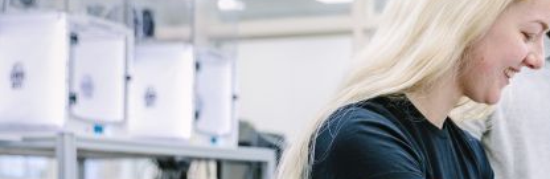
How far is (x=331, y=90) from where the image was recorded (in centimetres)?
95

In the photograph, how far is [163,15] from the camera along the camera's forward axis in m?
3.97

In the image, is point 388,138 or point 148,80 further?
point 148,80

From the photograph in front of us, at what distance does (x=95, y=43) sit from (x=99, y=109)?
8.5 inches

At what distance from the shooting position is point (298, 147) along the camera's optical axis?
0.85 m

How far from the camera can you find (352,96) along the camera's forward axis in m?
0.84

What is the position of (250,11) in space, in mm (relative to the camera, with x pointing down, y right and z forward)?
(-452, -140, 5673)

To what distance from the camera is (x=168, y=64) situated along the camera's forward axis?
11.2 feet

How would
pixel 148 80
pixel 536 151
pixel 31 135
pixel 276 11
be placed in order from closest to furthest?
pixel 536 151
pixel 31 135
pixel 148 80
pixel 276 11

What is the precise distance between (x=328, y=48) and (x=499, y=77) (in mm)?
5649

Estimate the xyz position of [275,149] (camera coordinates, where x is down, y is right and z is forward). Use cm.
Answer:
(23, 0, 371)

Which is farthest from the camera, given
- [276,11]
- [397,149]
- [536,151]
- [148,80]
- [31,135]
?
[276,11]

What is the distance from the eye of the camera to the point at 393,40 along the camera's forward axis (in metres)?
0.86

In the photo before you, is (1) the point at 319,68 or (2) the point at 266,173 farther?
(1) the point at 319,68

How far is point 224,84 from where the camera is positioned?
3.68 m

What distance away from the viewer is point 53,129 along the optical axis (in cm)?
281

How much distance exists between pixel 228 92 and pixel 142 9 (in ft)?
1.50

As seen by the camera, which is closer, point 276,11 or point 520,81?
point 520,81

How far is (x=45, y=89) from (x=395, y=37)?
210cm

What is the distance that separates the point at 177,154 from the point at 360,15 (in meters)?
1.95

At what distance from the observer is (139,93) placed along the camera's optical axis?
3.39 metres

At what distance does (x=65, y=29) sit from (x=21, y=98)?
23cm

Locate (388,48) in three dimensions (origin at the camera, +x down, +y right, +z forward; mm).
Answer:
(-36, 100, 861)
